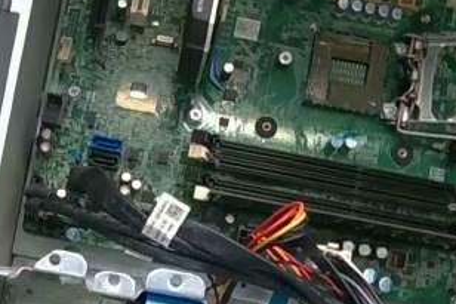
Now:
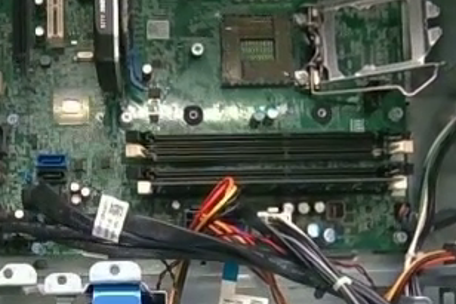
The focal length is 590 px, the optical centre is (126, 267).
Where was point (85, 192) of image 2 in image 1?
[136, 184]
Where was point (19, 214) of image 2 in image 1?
[62, 193]
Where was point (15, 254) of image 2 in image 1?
[47, 235]
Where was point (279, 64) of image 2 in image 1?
[367, 92]
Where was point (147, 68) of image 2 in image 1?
[228, 67]
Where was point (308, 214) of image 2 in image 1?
[367, 257]
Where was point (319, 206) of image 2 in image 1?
[381, 252]
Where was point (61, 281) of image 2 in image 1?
[113, 281]
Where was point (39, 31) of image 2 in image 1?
[122, 4]
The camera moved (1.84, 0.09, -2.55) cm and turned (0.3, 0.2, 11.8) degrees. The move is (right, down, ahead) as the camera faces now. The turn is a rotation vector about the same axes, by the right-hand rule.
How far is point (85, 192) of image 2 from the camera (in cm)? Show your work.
Match in image 1: (136, 184)
Lens distortion: small
Without the rotation = (136, 184) rotated by (-0.3, -0.2, -11.8) degrees = (117, 187)
Parallax in x = 117 - 85 = 32 px
Pixels from centre = 117 - 126 = -9 px
Depth = (focal length * move right - pixels from centre * move ahead) / parallax = (590 * 1.84 - (-9) * (-2.55)) / 32 = (1085.6 - 22.95) / 32 = 1062.65 / 32 = 33.2 cm
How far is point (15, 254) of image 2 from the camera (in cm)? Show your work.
Match in image 1: (47, 235)
Lens distortion: small
Without the rotation = (47, 235) rotated by (-0.3, -0.2, -11.8) degrees = (40, 255)
Parallax in x = 40 - 15 = 25 px
Pixels from centre = 40 - 126 = -86 px
Depth = (focal length * move right - pixels from centre * move ahead) / parallax = (590 * 1.84 - (-86) * (-2.55)) / 25 = (1085.6 - 219.3) / 25 = 866.3 / 25 = 34.7 cm
